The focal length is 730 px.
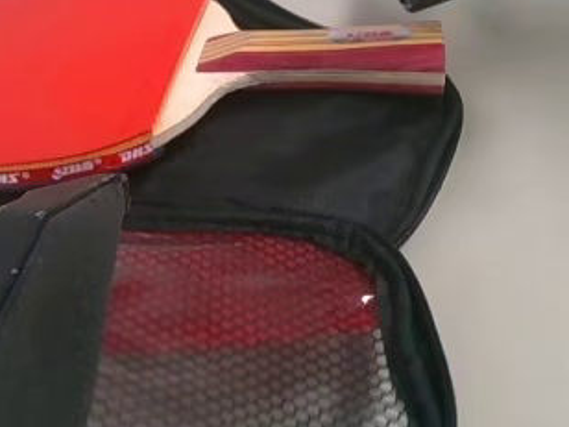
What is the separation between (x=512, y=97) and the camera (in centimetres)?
30.2

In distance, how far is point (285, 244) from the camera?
9.37 inches

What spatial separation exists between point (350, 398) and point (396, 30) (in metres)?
0.149

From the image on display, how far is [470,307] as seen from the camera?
9.25 inches

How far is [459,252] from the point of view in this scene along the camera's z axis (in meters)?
0.252

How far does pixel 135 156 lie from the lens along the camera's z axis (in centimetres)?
27.3

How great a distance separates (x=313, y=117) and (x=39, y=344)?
0.229 m

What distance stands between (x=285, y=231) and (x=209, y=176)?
5.2cm

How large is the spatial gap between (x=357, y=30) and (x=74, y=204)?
22.0cm

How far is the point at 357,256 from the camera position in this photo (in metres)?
0.232

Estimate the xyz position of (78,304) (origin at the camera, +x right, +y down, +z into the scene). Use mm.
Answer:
(-24, 10, 85)

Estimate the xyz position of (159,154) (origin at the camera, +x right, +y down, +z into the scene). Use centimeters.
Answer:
(-4.8, -2.3, 28.3)

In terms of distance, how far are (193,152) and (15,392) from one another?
0.732 feet

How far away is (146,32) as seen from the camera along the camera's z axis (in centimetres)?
31.7

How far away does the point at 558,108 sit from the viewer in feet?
0.965

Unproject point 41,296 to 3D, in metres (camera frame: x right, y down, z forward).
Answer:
(-0.024, 0.008, 0.074)

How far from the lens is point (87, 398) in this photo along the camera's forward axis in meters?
0.090

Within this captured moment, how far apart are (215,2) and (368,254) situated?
157mm
